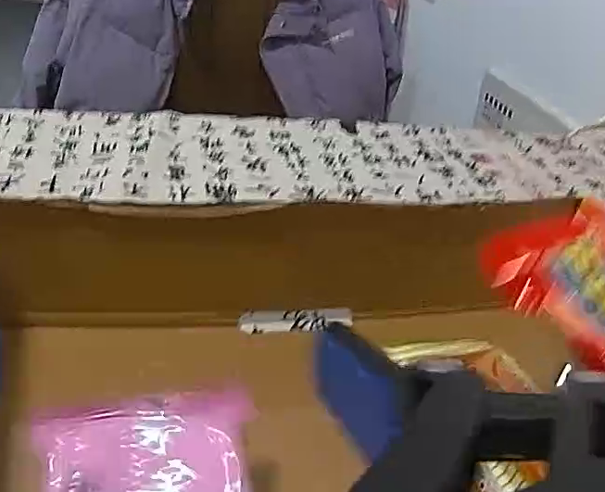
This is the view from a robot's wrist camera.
<question>Which is closest to the camera between point (125,253) and point (403,119)?</question>
<answer>Point (125,253)</answer>
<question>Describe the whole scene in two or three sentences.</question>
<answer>An open cardboard box fills the lower part of the view, with a shiny pink package and a yellow and orange package inside it, and a dark gripper with a blue part reaches in from the bottom. A blurry red packet is at the right. Behind the box are a white surface covered in black writing-like marks and someone in a purple-grey jacket.</answer>
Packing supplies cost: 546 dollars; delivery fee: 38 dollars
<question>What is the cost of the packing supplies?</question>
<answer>546 dollars</answer>
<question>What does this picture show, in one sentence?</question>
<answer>It shows a gripper over an open cardboard box holding shiny packages, with a surface covered in black script and someone in a purple-grey jacket behind it.</answer>
<question>How far from the camera would you say the open cardboard box at (258,219) is?</question>
<answer>Roughly 12.5 in</answer>
<question>please estimate depth for point (388,160)</question>
<answer>Roughly 22.3 in</answer>
